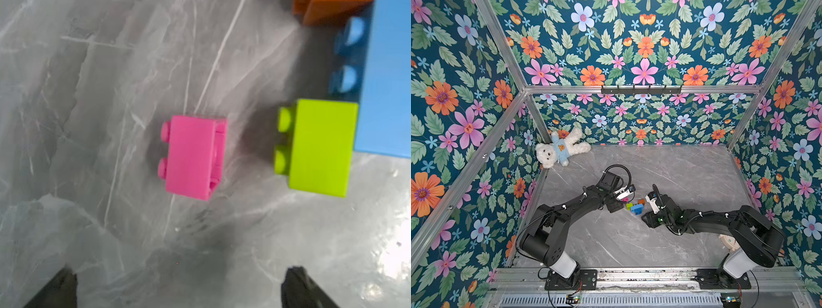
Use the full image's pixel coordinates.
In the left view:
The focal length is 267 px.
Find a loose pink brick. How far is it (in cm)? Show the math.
Location: (194, 155)
Endpoints: (188, 197), (195, 117)
Apparent size = √((195 − 188)² + (197 − 117)²) = 80 px
Actual size ≈ 3.2 cm
Depth = focal length × actual size / apparent size = 267 × 3.2 / 80 = 10.7 cm
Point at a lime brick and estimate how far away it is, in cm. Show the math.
Location: (319, 148)
Endpoints: (307, 191), (320, 99)
Apparent size = √((320 − 307)² + (191 − 99)²) = 93 px
Actual size ≈ 3.2 cm
Depth = focal length × actual size / apparent size = 267 × 3.2 / 93 = 9.2 cm
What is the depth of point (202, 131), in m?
0.109
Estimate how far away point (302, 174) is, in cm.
9.8
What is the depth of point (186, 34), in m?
0.141
